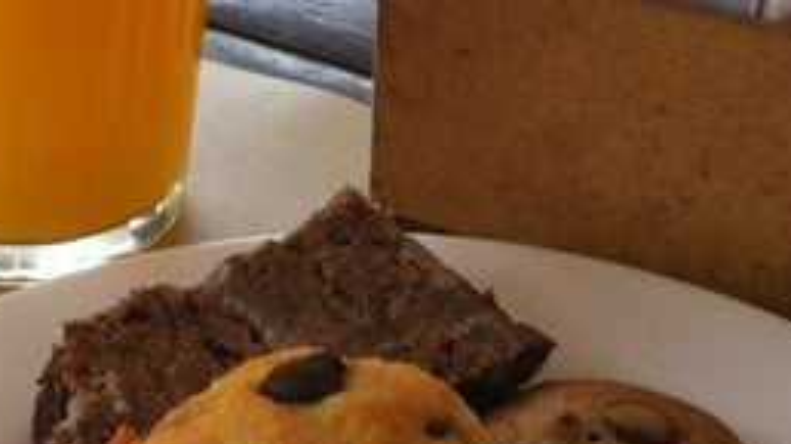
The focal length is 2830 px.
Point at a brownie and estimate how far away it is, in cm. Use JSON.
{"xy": [274, 313], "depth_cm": 46.6}
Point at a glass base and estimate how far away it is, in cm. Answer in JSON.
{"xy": [16, 255], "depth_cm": 52.5}
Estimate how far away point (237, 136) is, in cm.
57.6
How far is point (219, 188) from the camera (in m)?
0.560
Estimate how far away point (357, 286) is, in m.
0.473
